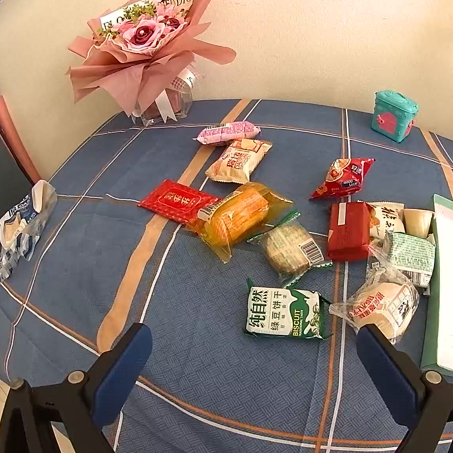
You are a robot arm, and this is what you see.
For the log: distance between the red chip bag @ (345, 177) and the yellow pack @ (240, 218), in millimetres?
131 millimetres
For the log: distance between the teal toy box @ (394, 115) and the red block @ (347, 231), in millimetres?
304 millimetres
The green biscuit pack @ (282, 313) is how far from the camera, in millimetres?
196 millimetres
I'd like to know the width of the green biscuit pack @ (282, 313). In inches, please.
1.6 inches
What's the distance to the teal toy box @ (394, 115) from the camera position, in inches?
13.2 inches
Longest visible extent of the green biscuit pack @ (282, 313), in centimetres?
6.2 centimetres
